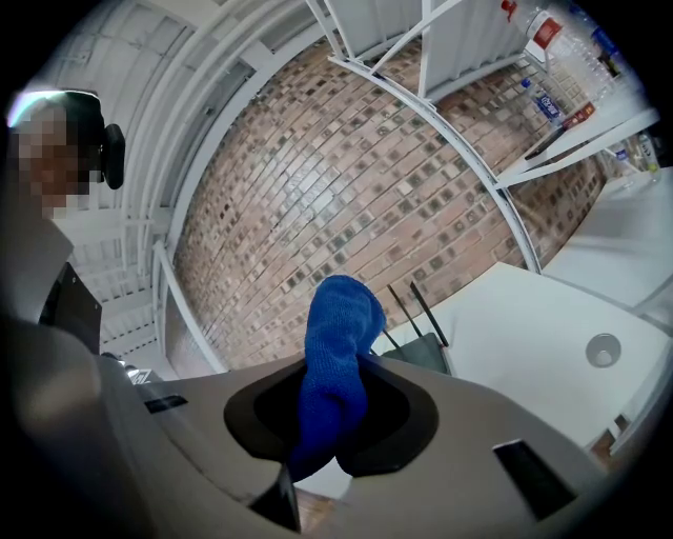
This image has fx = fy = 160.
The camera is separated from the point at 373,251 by six hundred thirty-eight millimetres.
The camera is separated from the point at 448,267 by five hundred forty-eight millimetres.
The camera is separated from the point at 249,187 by seven hundred ninety-nine millimetres.
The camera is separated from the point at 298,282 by seven hundred ninety-six millimetres.
